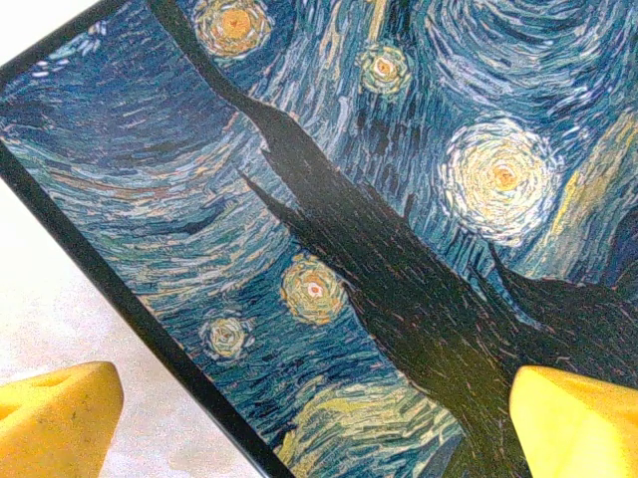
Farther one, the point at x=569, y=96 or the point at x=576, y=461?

the point at x=569, y=96

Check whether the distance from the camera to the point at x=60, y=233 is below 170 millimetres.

yes

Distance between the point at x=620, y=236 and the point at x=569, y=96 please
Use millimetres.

about 37 millimetres

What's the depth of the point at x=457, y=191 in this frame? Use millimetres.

about 91 millimetres

